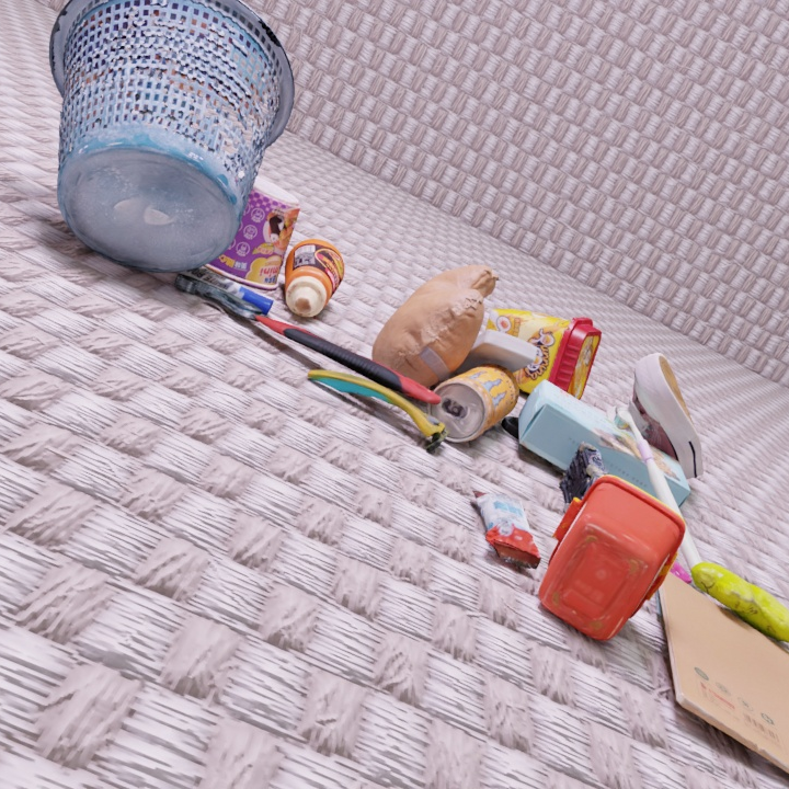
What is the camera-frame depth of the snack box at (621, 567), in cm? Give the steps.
Edge pixels: (647, 493), (568, 624)
Real span parallel to the image plane ~ 10.4 cm
Span in pixels = sqrt((647 - 568)**2 + (624 - 493)**2) = 153 px
Focal length ~ 1010 px
Depth = focal length * real span / span in pixels = 1010 * 10.4 / 153 = 68.7 cm
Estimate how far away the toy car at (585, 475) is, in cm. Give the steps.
Edge pixels: (599, 452), (561, 491)
Real span parallel to the image plane ~ 4.9 cm
Span in pixels = sqrt((599 - 561)**2 + (491 - 452)**2) = 54 px
Depth = focal length * real span / span in pixels = 1010 * 4.9 / 54 = 91.6 cm
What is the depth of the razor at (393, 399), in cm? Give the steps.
Edge pixels: (313, 369), (441, 446)
Real span parallel to the image plane ~ 12.8 cm
Span in pixels = sqrt((441 - 313)**2 + (446 - 369)**2) = 149 px
Depth = focal length * real span / span in pixels = 1010 * 12.8 / 149 = 86.8 cm
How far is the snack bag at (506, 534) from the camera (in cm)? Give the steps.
Edge pixels: (475, 491), (537, 566)
Real span parallel to the image plane ~ 7.2 cm
Span in pixels = sqrt((537 - 475)**2 + (566 - 491)**2) = 97 px
Depth = focal length * real span / span in pixels = 1010 * 7.2 / 97 = 75.0 cm
